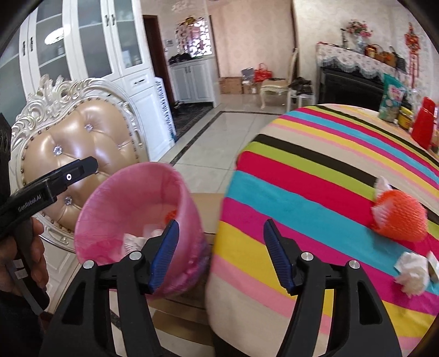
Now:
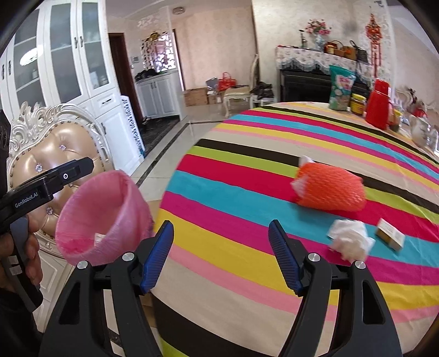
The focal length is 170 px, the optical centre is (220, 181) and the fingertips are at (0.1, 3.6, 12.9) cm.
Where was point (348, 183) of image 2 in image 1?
[419, 215]
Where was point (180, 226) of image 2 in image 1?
[246, 246]
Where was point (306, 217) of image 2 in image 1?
[379, 246]
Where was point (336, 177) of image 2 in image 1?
[414, 209]
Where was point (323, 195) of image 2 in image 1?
[400, 227]
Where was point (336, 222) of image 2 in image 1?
[404, 254]
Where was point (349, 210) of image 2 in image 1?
[413, 242]
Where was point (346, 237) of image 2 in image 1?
[415, 273]
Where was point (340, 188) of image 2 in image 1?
[414, 221]
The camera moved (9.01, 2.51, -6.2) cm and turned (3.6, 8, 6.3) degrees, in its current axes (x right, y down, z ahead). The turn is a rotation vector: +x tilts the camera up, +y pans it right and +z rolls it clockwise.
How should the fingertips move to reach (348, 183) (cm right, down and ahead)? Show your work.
In image 1: (419, 215)
Lens distortion: too large to triangulate
Estimated depth ~ 20.9 cm
Right of the camera ~ 19.9 cm
Down from the camera ~ 0.3 cm
From the fingertips = (right, down, depth) - fingertips = (19.9, 0.3, 20.9) - (0.1, 3.6, 12.9) = (19.8, -3.3, 8.0) cm
Between the fingers? no
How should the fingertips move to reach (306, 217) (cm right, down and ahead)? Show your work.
In image 1: (379, 246)
Lens distortion: too large to triangulate
Estimated depth ~ 24.5 cm
Right of the camera ~ 13.8 cm
Down from the camera ~ 5.9 cm
From the fingertips = (right, down, depth) - fingertips = (13.8, 5.9, 24.5) - (0.1, 3.6, 12.9) = (13.7, 2.3, 11.6) cm
Between the fingers? no
